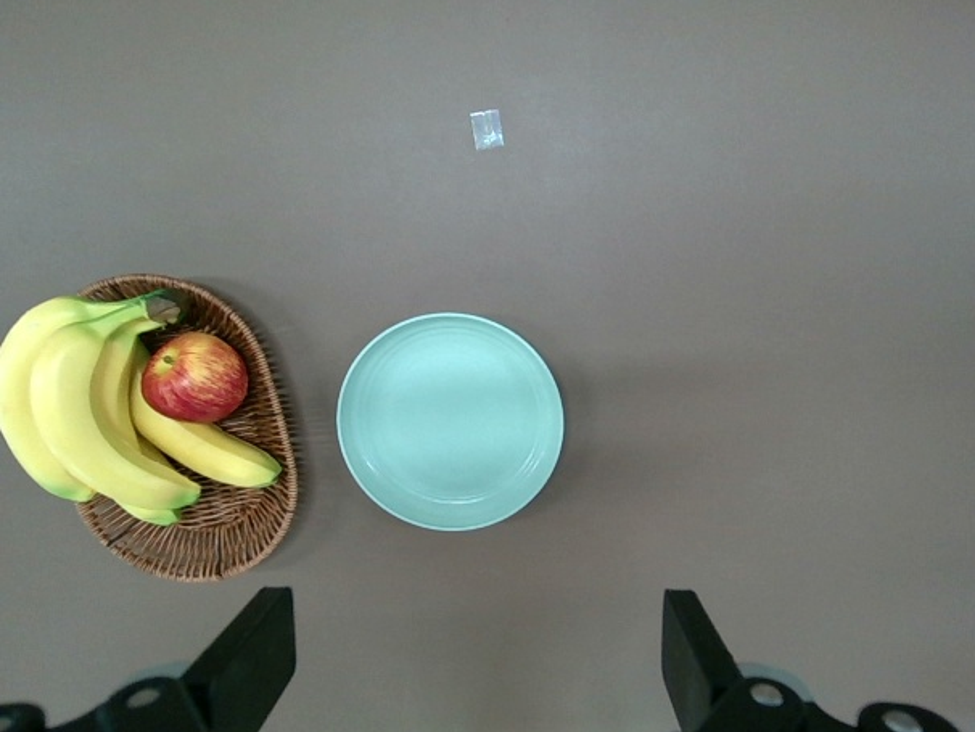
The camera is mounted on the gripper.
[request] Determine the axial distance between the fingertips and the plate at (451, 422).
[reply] 0.398 m.
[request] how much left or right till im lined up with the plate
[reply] Left 0.052 m.
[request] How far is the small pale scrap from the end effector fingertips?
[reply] 0.439 m.
